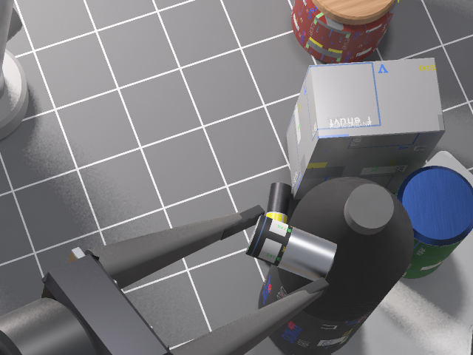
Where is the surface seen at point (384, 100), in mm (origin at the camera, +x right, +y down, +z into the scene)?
(114, -60, 1079)

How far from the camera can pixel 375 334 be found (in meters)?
1.192

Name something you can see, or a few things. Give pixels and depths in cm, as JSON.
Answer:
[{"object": "battery", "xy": [291, 248], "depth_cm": 83.5}, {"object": "box", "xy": [364, 122], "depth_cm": 107.2}]

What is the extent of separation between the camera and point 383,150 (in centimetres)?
110.8

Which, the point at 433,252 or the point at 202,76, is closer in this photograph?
the point at 433,252

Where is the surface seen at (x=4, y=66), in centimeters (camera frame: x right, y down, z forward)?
(-20.0, -9.5, 120.3)

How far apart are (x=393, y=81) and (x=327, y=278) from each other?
0.204m

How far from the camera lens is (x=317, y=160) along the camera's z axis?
1116mm

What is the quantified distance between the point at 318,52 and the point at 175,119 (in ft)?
0.461

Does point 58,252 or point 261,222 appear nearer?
point 261,222

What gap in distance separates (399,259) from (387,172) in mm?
223

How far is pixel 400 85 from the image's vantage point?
108.4cm

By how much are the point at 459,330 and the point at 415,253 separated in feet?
0.361

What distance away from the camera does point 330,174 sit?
1.159 metres

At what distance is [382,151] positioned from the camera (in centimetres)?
111.2

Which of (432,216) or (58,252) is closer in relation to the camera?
(432,216)

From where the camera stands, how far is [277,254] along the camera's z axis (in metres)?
0.836

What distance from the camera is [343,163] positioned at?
44.59 inches
